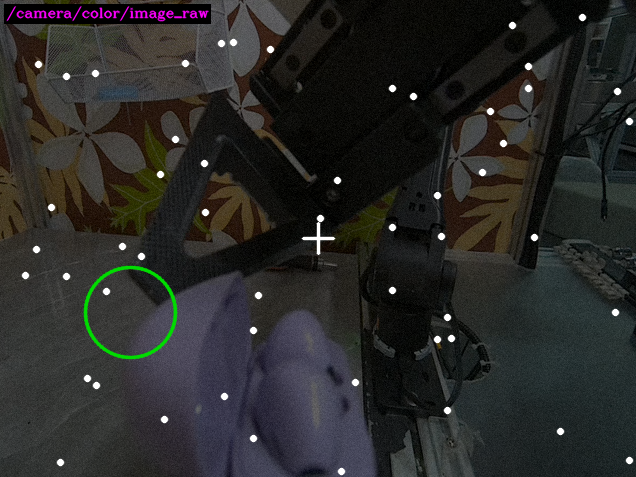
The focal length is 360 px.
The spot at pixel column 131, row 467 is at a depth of 0.312 m.
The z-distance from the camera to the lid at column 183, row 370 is 0.055 m.
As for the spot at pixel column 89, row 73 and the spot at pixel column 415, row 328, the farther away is the spot at pixel column 89, row 73.
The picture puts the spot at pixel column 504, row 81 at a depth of 0.118 m.
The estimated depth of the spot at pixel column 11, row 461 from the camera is 0.307 m.
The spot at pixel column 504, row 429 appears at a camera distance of 0.372 m.
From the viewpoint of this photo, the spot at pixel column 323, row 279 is 0.617 m away.
